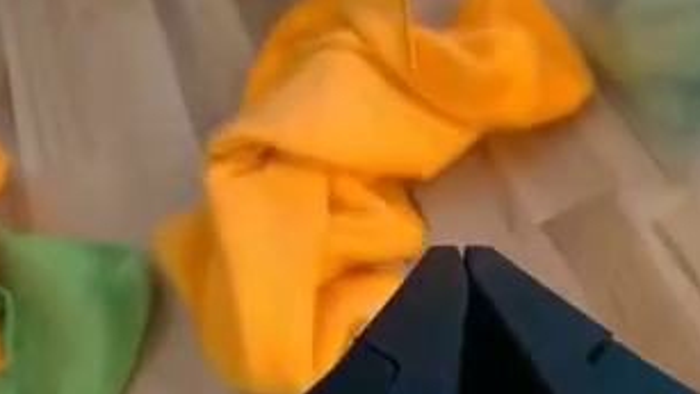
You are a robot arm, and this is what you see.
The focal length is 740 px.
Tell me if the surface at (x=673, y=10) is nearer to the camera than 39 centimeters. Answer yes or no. yes
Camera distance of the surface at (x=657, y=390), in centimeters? 6.4 centimeters
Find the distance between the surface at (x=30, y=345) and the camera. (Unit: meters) 0.334 meters
